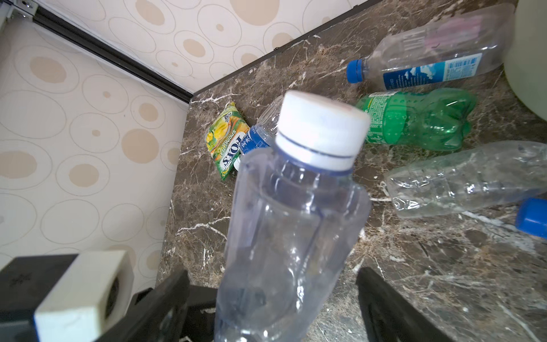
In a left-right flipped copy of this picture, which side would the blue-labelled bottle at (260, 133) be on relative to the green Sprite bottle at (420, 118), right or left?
right
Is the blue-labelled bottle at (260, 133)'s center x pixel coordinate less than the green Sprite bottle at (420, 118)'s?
yes
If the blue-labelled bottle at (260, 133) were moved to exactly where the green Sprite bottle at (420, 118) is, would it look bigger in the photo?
yes
